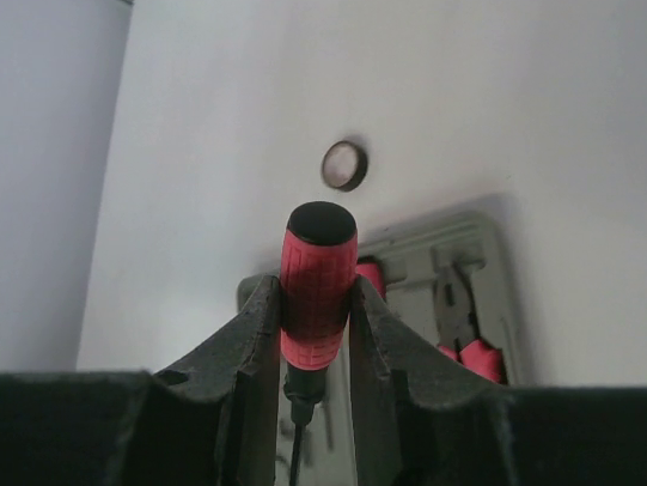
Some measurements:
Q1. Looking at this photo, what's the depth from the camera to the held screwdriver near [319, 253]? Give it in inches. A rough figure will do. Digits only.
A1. 5

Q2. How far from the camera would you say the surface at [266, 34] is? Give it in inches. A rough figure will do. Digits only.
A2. 20

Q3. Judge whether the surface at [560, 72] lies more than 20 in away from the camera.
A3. no

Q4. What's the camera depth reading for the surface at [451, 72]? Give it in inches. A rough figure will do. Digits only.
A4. 14

